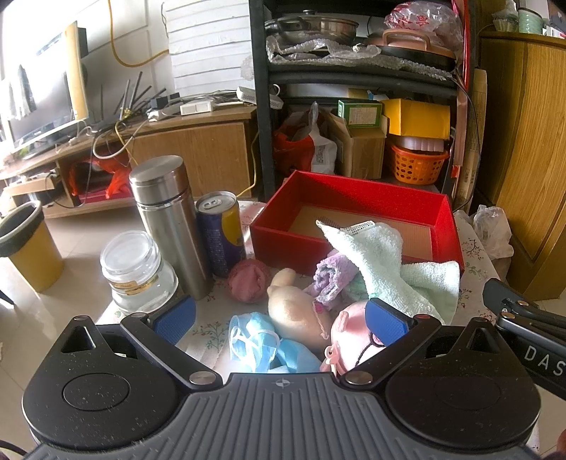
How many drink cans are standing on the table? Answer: There is one drink can on the table.
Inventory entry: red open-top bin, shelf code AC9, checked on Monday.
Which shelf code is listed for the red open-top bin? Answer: Shelf code AC9
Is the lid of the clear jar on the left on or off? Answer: On
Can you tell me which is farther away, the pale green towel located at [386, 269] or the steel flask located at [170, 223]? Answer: The steel flask
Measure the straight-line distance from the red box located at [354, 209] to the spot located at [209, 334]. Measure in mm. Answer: 328 mm
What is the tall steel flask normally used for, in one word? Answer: Drinking
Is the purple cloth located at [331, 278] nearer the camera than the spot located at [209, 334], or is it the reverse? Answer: The purple cloth
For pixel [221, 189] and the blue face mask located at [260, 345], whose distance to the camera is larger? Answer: Pixel [221, 189]
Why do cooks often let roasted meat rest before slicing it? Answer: Resting helps the meat keep its juices when it is cut.
